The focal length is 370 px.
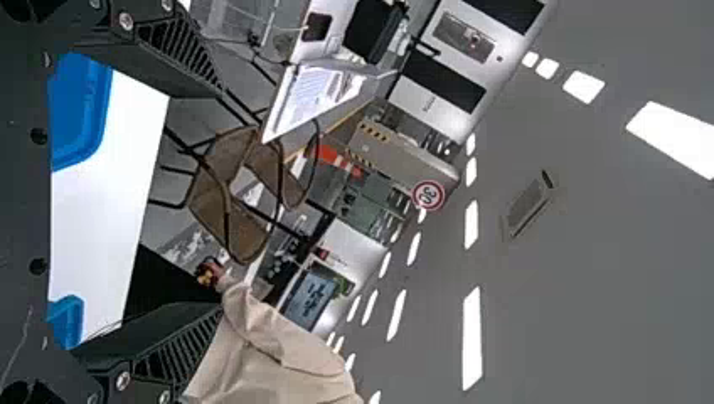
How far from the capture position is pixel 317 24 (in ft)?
3.358

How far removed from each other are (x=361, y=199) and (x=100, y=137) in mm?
9964

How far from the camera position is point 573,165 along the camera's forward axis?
12.184ft

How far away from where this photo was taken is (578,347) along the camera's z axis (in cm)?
234.0

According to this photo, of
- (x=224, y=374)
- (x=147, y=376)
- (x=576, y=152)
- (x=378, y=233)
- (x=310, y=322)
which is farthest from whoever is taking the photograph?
(x=378, y=233)

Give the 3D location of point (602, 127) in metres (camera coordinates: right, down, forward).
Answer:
(2.431, -0.734, 3.592)

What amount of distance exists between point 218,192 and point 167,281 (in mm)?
658

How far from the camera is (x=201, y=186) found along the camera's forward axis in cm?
163.5

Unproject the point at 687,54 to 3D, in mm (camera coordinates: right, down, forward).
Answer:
(2708, -1200, 2965)

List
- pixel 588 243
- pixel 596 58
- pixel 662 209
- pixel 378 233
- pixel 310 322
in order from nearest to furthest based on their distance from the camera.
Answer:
1. pixel 310 322
2. pixel 662 209
3. pixel 588 243
4. pixel 596 58
5. pixel 378 233

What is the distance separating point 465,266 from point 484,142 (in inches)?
153.39

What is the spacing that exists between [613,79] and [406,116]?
608.9 cm

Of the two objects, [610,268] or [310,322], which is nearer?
[310,322]

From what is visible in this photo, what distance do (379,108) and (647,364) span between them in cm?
864.9

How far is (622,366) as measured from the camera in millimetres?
1975

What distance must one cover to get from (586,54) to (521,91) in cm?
215.6

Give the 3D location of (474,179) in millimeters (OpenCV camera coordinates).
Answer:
(2253, -416, 7043)

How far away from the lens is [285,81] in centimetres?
103.7

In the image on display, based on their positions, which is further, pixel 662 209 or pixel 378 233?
pixel 378 233

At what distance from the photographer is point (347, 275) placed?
10183 millimetres

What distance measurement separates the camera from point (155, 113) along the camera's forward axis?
0.511m

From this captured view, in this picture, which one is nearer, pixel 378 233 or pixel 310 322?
pixel 310 322

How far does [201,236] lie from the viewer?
3193mm
